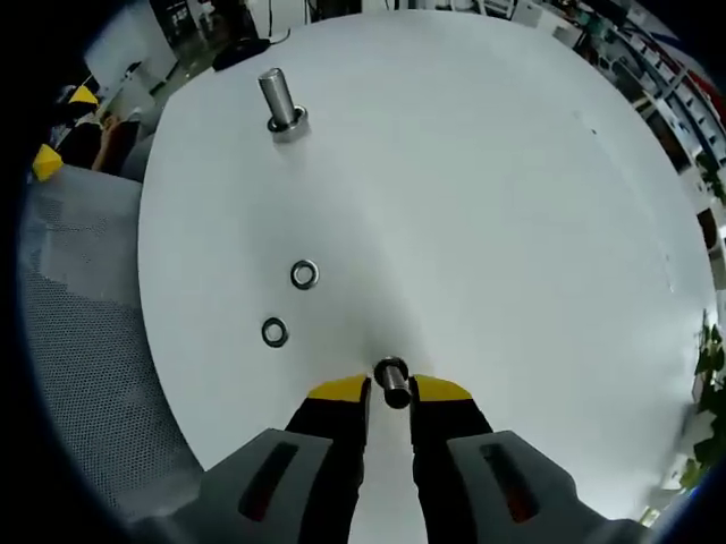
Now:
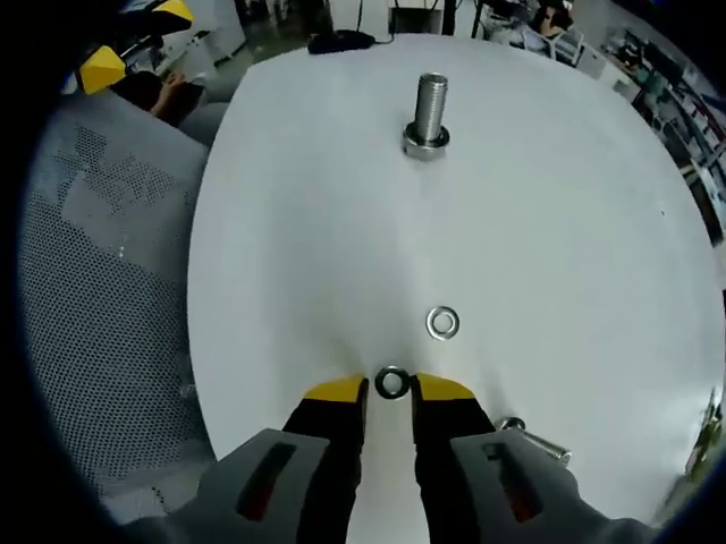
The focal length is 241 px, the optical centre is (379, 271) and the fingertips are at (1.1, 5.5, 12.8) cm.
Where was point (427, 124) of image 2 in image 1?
[281, 111]
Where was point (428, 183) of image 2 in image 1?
[291, 161]
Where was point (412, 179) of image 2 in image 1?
[282, 164]
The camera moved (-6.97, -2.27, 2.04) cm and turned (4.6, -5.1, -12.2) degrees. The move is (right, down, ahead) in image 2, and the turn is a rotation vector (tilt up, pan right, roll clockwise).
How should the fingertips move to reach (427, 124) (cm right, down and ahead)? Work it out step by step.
In image 1: (281, 111)
Lens distortion: too large to triangulate
Depth ~ 14.2 cm
Right of the camera ~ 3.3 cm
Down from the camera ~ -10.3 cm
Offset = (right, down, depth) - fingertips = (3.3, -10.3, 14.2) - (1.1, 5.5, 12.8) = (2.2, -15.8, 1.4) cm
Between the fingers? no
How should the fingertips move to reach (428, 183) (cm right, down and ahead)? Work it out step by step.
In image 1: (291, 161)
Lens distortion: too large to triangulate
Depth ~ 16.1 cm
Right of the camera ~ 3.5 cm
Down from the camera ~ -6.3 cm
Offset = (right, down, depth) - fingertips = (3.5, -6.3, 16.1) - (1.1, 5.5, 12.8) = (2.4, -11.8, 3.3) cm
Between the fingers? no
